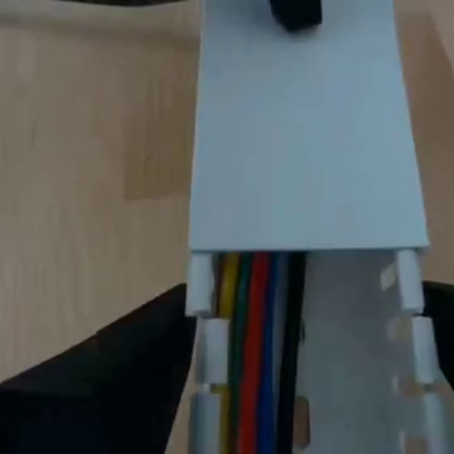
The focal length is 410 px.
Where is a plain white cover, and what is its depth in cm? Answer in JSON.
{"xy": [307, 184], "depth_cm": 8.5}
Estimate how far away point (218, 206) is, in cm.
8.3
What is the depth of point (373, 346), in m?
0.105
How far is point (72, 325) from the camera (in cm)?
12.7
